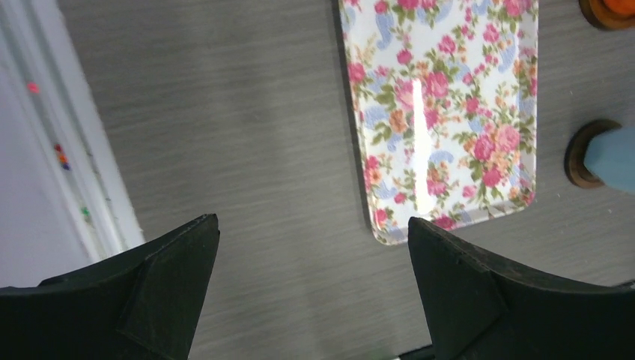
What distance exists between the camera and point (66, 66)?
0.287m

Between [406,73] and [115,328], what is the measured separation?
1.117 feet

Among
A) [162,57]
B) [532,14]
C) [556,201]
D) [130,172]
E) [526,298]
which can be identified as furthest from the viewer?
[556,201]

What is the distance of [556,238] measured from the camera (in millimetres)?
446

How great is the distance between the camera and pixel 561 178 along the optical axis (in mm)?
421

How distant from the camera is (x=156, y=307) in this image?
3.63 inches

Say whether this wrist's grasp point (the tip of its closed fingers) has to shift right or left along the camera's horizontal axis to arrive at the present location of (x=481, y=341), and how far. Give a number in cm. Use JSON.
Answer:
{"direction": "right", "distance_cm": 4.5}

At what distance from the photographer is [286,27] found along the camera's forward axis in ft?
1.027

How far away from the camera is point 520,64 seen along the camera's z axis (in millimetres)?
362

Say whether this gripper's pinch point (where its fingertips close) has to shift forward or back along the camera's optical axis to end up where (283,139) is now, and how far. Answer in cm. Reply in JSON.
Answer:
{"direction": "forward", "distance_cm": 19.1}

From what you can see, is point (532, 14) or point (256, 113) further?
point (532, 14)

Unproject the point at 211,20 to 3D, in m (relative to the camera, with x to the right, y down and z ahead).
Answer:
(-0.099, -0.151, 0.299)

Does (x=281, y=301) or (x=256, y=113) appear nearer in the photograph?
(x=256, y=113)

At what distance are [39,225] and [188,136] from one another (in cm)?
17.2

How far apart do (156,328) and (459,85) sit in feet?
1.205

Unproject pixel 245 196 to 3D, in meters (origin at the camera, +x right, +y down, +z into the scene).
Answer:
(-0.078, 0.016, 0.349)

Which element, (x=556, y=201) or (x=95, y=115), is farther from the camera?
(x=556, y=201)

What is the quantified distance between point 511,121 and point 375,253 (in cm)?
22.5

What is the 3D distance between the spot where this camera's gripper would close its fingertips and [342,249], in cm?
24.7

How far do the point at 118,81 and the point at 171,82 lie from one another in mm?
46

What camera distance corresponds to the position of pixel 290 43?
0.317m

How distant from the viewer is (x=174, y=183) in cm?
33.1

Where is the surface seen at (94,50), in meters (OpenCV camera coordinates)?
(-0.201, -0.119, 0.288)

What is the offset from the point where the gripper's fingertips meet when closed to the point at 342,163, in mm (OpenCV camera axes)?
(30, -38, 209)

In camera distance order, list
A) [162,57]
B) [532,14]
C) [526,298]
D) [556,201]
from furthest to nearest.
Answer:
[556,201]
[532,14]
[162,57]
[526,298]

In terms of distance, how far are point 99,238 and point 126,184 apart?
65 mm

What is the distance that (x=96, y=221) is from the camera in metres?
0.327
